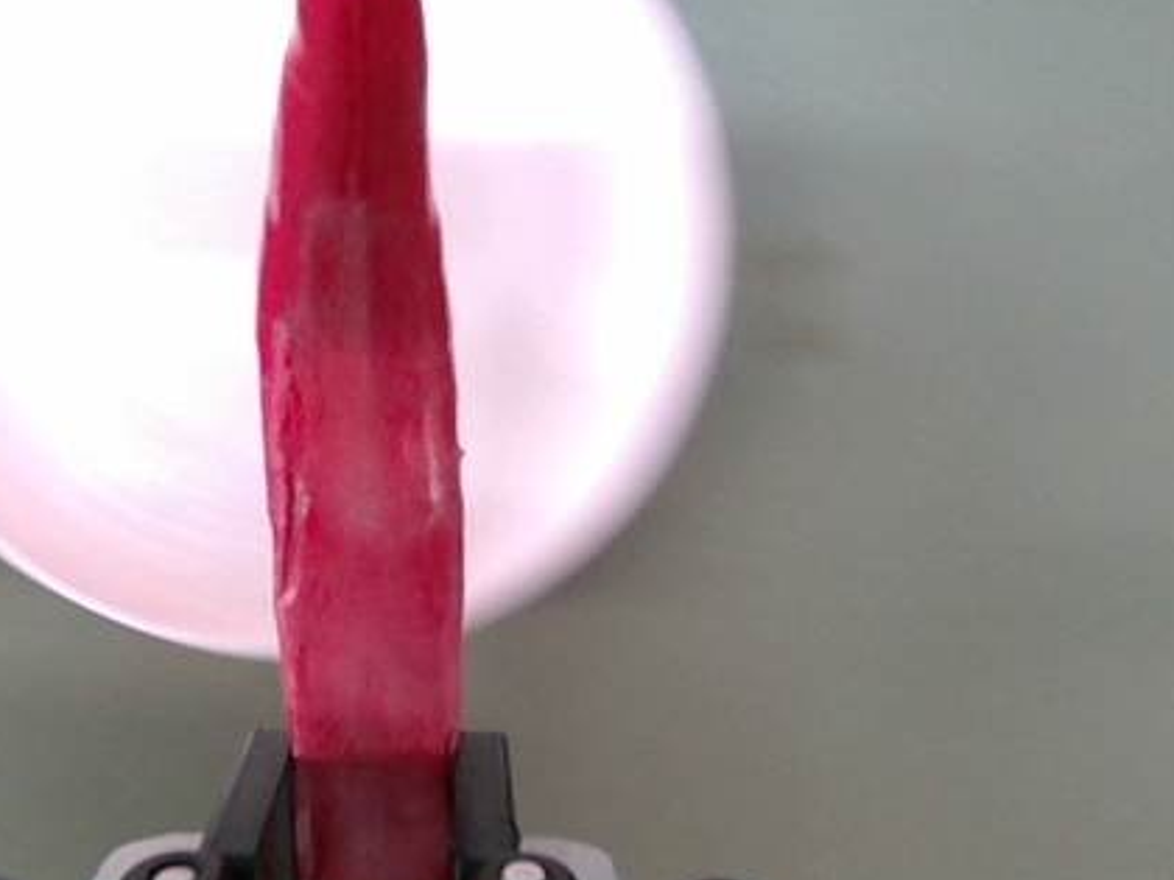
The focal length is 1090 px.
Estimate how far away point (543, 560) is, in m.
0.282
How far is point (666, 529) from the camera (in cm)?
27.9
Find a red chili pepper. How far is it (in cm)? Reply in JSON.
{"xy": [356, 331], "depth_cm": 11.9}
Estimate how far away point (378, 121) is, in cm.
10.7
